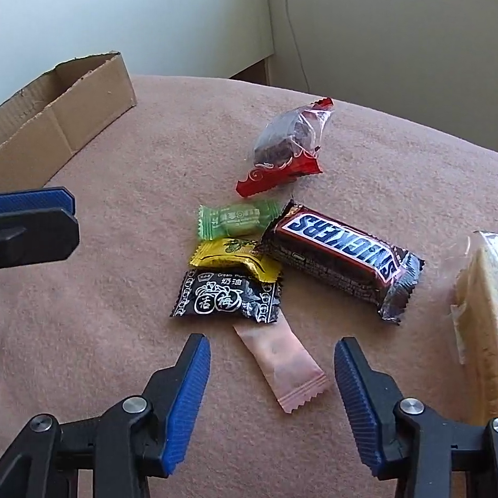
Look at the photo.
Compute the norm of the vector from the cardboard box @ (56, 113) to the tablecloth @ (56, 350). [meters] Approximately 0.204 meters.
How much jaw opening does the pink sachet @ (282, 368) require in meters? Approximately 0.021 meters.
